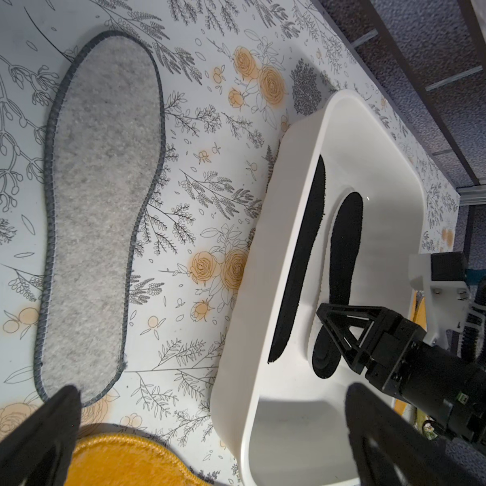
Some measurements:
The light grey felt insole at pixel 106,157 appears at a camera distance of two hundred eight millimetres.
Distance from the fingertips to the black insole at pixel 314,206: two hundred seventy-four millimetres.
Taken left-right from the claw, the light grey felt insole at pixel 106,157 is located seventy-eight millimetres left.
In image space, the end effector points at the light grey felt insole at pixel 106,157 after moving up.
